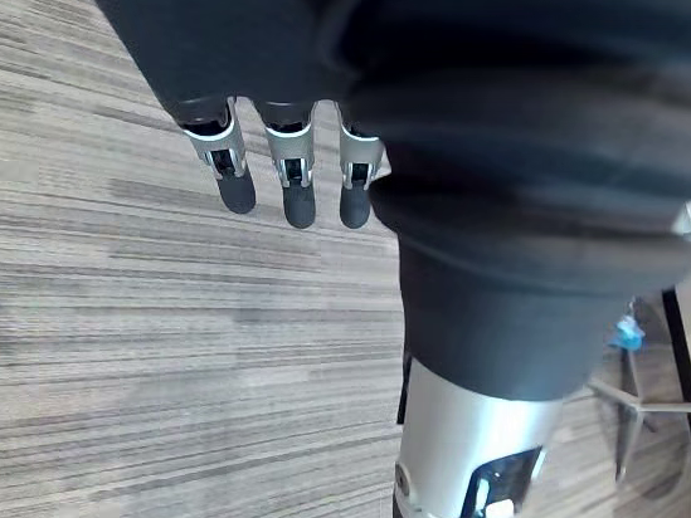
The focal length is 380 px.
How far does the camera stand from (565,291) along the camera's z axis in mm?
61

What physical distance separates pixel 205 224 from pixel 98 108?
19.4cm

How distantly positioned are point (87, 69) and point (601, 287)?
65.6cm

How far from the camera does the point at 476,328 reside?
0.070 m

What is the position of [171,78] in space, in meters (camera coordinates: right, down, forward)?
(-0.037, -0.038, 0.086)

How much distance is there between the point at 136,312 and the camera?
1.670ft

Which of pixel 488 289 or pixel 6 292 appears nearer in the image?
pixel 488 289

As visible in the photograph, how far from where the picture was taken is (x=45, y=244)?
471 mm

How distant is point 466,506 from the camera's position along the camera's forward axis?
0.083m

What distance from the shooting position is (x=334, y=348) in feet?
2.196

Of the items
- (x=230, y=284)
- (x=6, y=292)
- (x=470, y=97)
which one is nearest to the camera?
(x=470, y=97)

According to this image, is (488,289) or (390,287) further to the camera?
(390,287)

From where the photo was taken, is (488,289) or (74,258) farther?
(74,258)

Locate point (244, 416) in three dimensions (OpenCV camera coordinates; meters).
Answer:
(-0.147, 0.231, 0.558)

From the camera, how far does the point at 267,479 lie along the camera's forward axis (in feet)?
1.821

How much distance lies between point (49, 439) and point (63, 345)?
0.104m

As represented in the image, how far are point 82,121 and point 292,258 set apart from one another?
13.10 inches

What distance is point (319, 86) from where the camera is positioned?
81 millimetres

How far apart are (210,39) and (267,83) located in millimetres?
14

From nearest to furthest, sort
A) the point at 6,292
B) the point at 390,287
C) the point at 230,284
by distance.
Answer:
the point at 6,292, the point at 230,284, the point at 390,287

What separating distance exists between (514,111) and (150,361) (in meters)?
0.554

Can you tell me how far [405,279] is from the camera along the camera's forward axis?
0.275ft

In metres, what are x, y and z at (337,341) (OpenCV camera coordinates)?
(-0.013, 0.148, 0.676)
